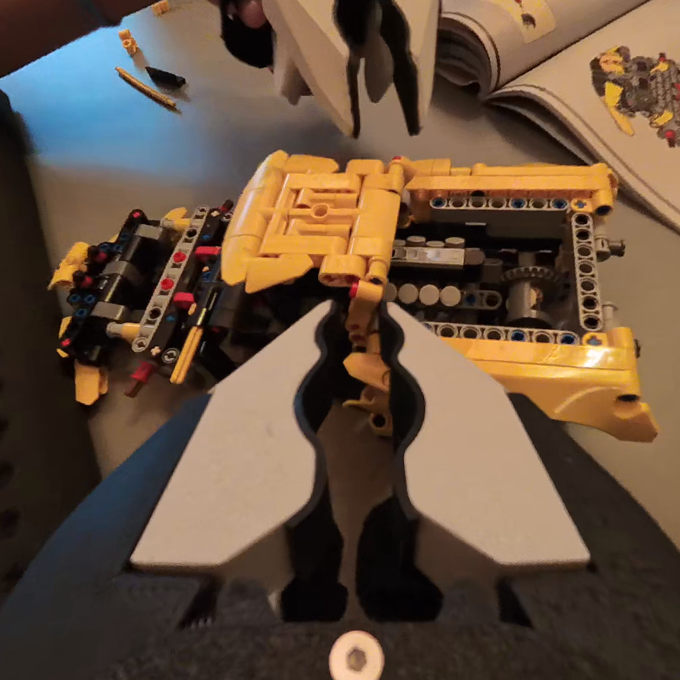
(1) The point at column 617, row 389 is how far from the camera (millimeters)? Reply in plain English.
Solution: Measured from the camera, the point at column 617, row 389 is 128 mm away.
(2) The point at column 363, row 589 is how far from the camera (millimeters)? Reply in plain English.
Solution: Measured from the camera, the point at column 363, row 589 is 156 mm away.
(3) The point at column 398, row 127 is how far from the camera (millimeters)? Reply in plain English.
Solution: Measured from the camera, the point at column 398, row 127 is 289 mm away.
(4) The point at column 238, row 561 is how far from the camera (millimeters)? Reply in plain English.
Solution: Measured from the camera, the point at column 238, row 561 is 64 mm away.
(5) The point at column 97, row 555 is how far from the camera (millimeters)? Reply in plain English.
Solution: Measured from the camera, the point at column 97, row 555 is 66 mm away.
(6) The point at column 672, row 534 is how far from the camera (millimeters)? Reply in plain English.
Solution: Measured from the camera, the point at column 672, row 534 is 148 mm away.
